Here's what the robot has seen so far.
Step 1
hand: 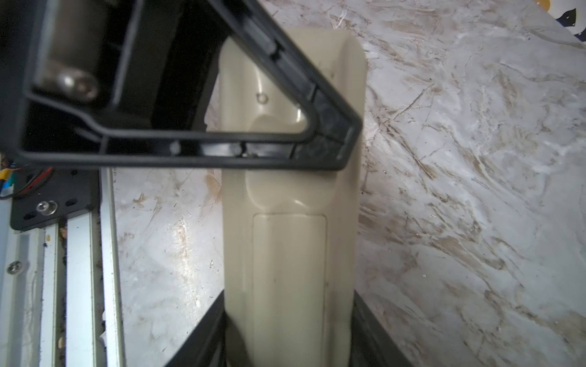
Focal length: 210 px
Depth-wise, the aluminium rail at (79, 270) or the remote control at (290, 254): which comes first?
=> remote control
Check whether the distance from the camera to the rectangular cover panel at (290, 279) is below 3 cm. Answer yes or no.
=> no
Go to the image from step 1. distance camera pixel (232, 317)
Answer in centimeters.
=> 7.3
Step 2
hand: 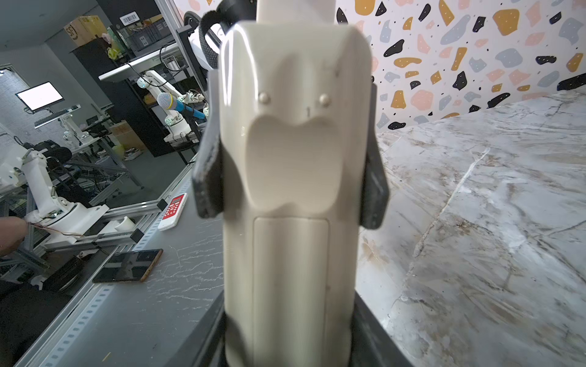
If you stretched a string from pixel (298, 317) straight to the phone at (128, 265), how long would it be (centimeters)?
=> 60.3
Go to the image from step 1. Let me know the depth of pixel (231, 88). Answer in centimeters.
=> 6.5
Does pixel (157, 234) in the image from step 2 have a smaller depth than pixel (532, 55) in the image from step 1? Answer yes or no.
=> no
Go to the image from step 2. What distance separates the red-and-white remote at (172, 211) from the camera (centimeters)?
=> 61.6
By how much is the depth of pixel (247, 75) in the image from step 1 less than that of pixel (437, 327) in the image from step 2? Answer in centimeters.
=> 18.2
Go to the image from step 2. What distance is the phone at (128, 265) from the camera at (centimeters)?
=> 50.1
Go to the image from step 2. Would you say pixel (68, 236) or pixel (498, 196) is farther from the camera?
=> pixel (68, 236)
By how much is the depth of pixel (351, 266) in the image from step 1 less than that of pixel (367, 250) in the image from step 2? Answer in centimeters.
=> 27.2
